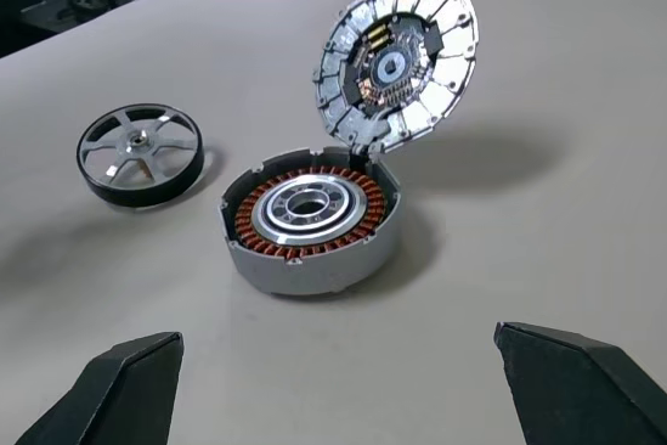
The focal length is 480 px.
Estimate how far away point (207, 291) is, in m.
0.250
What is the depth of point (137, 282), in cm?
26.6
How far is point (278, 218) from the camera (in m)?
0.245
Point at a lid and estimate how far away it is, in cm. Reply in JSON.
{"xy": [400, 57], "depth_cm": 24.2}
